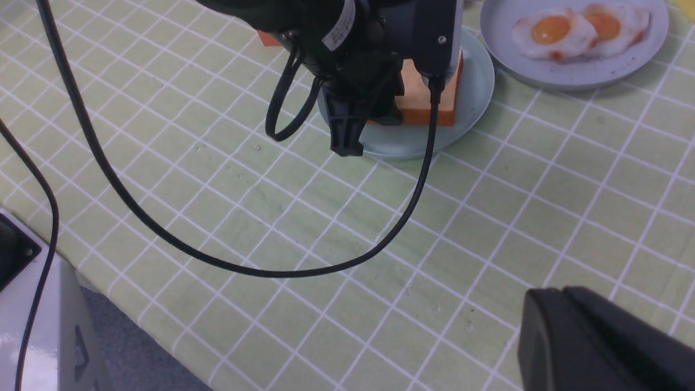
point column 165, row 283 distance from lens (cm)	48
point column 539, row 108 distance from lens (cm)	50
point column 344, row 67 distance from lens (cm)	36
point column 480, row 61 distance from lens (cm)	53
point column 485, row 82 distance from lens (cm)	52
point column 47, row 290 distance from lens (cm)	51
